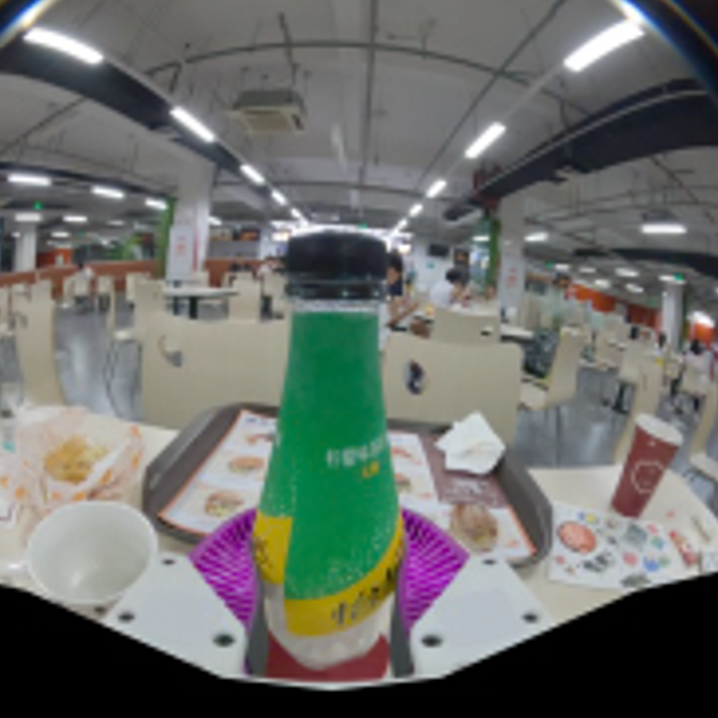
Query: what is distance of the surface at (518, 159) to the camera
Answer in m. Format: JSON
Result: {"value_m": 3.99}
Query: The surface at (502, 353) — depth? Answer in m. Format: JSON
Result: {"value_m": 0.72}
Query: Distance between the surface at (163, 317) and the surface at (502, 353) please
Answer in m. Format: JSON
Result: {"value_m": 0.74}
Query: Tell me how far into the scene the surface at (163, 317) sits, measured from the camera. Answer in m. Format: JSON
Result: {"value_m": 0.64}
